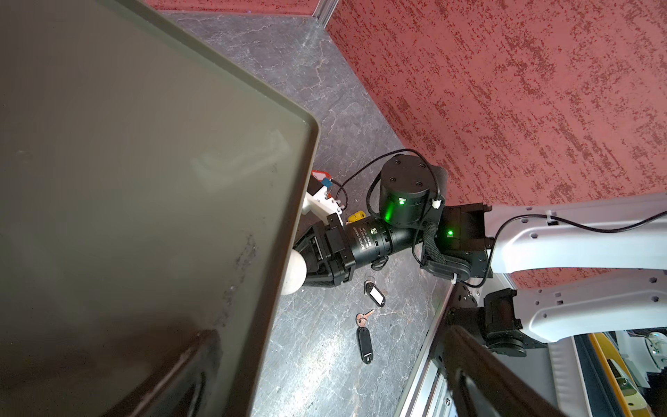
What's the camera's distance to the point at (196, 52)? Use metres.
0.146 m

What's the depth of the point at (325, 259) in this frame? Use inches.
10.8 in

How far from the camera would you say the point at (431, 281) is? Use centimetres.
51.2 cm

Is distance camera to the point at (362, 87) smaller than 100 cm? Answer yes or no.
Yes

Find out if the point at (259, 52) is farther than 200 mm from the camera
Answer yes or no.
Yes

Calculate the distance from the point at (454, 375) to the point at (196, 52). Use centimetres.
20.7 cm

